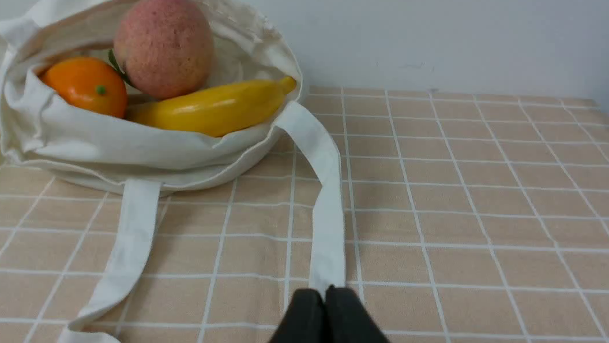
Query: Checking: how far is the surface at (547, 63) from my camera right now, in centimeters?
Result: 55 centimeters
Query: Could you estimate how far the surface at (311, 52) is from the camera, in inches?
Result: 22 inches
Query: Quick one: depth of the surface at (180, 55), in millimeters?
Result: 388 millimeters
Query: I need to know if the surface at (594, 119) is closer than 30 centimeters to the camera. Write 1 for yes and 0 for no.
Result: 0
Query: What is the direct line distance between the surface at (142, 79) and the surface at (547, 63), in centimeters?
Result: 40 centimeters
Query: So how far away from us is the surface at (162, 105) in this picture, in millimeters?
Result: 392 millimeters
